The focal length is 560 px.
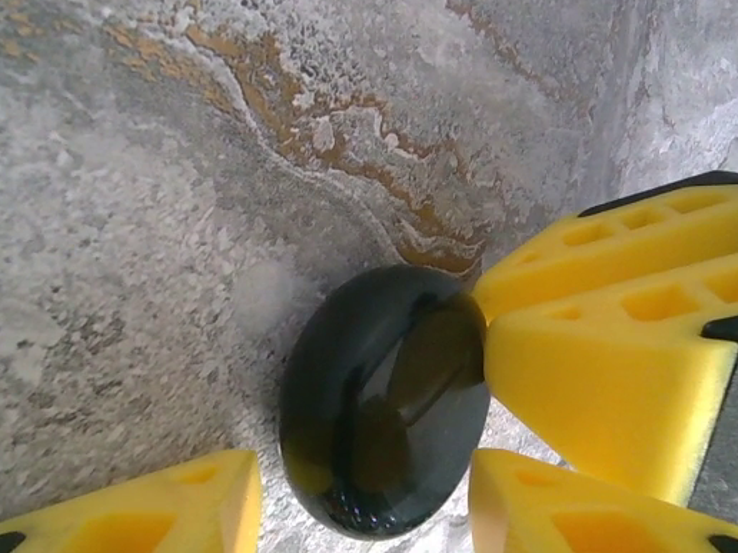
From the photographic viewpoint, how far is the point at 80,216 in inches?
2.72

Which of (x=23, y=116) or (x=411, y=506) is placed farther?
(x=411, y=506)

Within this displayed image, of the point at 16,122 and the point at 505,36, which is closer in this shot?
the point at 16,122

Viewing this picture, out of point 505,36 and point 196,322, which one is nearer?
point 196,322

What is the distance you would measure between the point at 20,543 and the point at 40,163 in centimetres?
4.3

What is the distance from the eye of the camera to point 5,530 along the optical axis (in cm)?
6.4

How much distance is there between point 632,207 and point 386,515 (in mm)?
87

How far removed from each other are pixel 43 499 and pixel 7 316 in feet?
0.084

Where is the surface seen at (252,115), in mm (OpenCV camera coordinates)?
(-18, -24, 84)

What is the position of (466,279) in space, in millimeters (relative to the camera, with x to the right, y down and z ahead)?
(23, 1, 135)

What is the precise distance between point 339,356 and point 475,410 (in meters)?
0.037

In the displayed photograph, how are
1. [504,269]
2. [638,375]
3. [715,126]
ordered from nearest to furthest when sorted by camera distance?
[638,375]
[504,269]
[715,126]

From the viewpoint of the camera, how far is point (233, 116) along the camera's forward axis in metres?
0.082

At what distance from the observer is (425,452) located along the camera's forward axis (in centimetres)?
10.0

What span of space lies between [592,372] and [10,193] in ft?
0.277

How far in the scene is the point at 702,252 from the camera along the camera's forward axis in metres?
0.114

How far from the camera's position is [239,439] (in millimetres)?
94

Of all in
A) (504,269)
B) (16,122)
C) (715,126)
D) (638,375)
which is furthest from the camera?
(715,126)

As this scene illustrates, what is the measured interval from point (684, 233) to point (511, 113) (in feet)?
0.156

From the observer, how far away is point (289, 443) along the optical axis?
9.0 cm

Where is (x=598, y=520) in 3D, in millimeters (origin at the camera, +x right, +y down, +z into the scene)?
(28, 30, 70)

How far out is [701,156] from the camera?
0.254 m

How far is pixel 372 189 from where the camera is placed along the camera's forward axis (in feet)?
0.347
